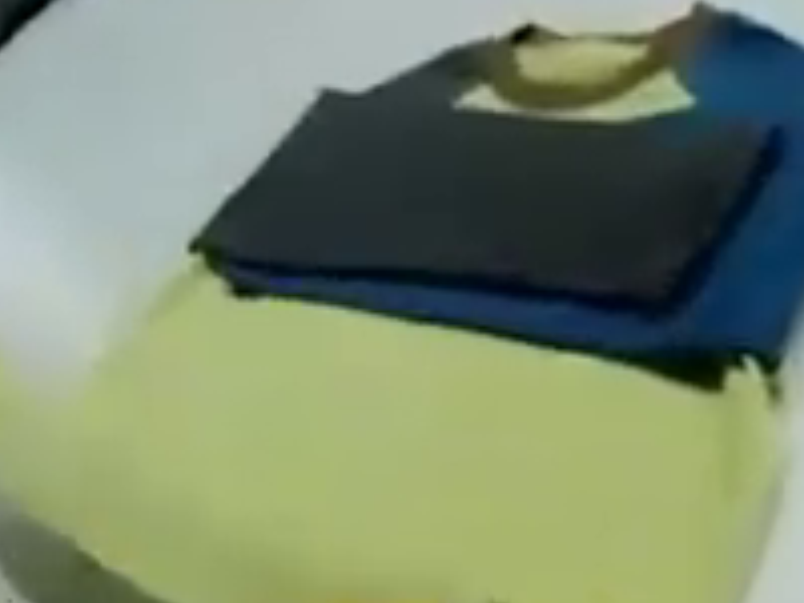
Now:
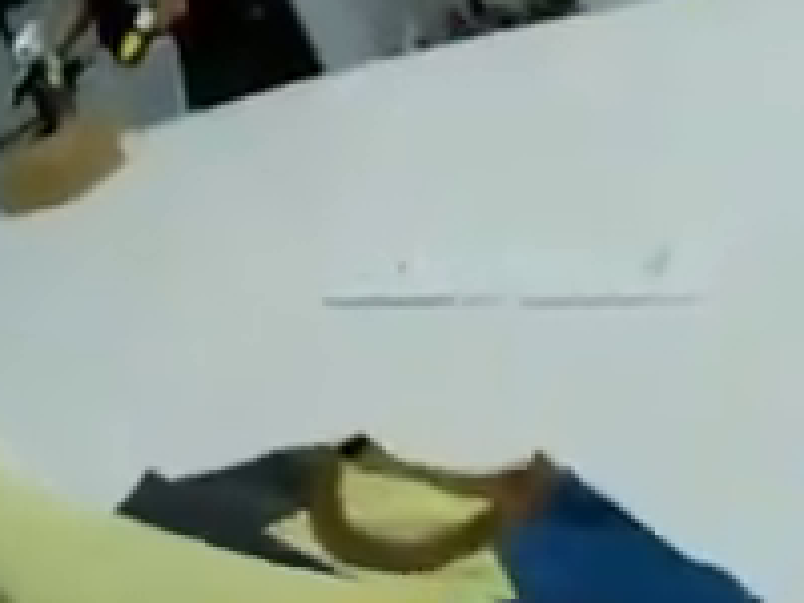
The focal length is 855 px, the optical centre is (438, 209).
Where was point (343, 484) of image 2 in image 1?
[519, 59]
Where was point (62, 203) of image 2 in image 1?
out of view
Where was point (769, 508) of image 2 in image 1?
out of view
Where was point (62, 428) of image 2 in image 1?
[223, 94]
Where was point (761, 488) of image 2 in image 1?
out of view
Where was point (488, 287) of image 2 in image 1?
out of view
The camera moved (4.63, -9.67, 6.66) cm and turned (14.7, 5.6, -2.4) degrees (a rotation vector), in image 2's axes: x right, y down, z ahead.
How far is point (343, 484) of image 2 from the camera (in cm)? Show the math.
Same point in image 1: (519, 59)
Lens distortion: too large to triangulate
Estimated depth ≈ 40.5 cm
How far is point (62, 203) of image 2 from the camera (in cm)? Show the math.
Same point in image 1: out of view, so can't triangulate
Estimated depth ≈ 132.8 cm
